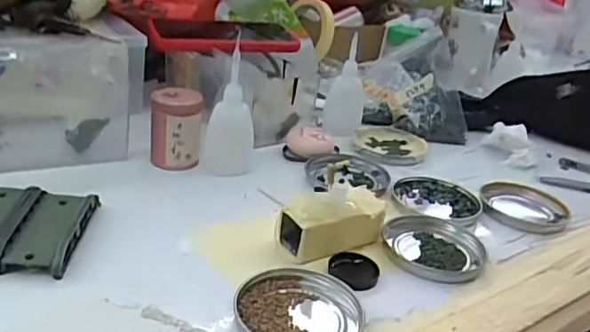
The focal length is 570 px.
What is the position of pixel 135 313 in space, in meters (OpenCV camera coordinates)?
(-0.096, 0.089, 0.343)

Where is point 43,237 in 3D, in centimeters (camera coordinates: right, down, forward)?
(-16.5, 4.7, 37.5)

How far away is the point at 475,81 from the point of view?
88.3 cm

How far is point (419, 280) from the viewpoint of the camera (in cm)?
40.4

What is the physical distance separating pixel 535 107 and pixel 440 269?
414 mm

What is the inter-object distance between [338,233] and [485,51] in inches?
21.97

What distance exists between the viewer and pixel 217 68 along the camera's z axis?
58.9 cm

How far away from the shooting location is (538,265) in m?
0.443

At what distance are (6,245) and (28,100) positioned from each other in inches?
8.22

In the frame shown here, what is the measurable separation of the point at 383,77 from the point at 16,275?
49.0cm

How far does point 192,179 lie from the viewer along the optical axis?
0.506 m

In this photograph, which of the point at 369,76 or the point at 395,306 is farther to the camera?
the point at 369,76

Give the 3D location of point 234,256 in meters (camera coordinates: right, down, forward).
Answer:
(-0.044, 0.066, 0.413)

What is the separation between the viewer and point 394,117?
0.689m

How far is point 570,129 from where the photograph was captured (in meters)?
0.754

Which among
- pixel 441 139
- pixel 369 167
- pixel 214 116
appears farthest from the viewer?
pixel 441 139

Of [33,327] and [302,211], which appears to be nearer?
[33,327]

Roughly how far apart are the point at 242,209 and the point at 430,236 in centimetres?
15.8

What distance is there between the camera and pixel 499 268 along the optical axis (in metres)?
0.436

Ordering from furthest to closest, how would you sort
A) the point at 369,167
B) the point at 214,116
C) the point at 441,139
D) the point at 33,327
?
the point at 441,139
the point at 369,167
the point at 214,116
the point at 33,327

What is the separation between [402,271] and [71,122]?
322 millimetres

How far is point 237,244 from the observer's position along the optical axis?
0.417m

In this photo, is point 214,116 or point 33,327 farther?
point 214,116
